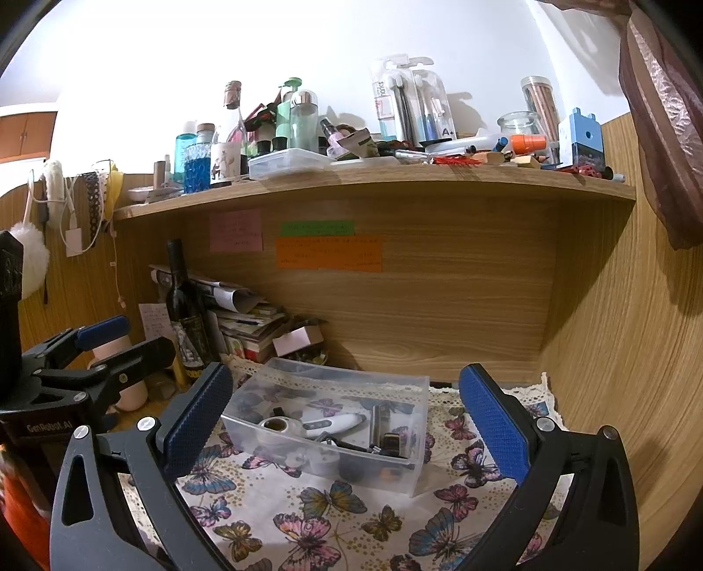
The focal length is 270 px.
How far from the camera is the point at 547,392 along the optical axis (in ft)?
1.036

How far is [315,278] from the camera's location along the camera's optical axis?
0.509 m

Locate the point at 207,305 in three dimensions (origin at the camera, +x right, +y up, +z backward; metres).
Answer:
(-0.250, -0.025, -0.450)

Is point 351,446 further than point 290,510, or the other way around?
point 351,446

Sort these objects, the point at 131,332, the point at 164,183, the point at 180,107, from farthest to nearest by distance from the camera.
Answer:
the point at 180,107, the point at 131,332, the point at 164,183

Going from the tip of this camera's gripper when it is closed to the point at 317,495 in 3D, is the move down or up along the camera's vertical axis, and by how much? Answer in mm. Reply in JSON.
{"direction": "down", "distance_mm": 202}

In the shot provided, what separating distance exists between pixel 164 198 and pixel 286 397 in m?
0.396

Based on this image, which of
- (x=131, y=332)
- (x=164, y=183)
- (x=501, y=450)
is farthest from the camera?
(x=131, y=332)

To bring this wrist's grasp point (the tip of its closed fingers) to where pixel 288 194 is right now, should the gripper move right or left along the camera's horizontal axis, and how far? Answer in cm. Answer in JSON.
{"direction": "left", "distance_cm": 6.5}

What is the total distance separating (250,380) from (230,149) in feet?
1.065

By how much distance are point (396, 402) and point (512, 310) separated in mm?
258

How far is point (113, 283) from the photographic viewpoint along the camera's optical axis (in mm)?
377

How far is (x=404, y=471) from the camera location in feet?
0.760

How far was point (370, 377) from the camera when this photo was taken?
402 millimetres

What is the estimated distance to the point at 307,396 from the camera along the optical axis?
0.444 metres

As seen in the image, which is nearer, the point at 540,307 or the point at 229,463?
the point at 229,463

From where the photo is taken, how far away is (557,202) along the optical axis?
32.8 centimetres

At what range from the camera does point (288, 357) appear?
487 mm

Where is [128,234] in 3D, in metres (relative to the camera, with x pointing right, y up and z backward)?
(-0.425, 0.113, -0.399)

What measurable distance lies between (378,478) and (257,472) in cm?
15.4

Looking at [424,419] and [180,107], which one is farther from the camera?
[180,107]

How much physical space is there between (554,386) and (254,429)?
44.5 centimetres

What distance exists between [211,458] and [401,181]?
1.342 ft

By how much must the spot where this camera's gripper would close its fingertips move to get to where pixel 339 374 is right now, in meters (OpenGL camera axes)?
(-0.009, -0.092, -0.282)

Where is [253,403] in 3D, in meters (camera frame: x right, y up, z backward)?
(-0.147, -0.182, -0.397)

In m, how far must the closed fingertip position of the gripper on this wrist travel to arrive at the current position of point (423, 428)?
0.209

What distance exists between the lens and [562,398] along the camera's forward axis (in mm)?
284
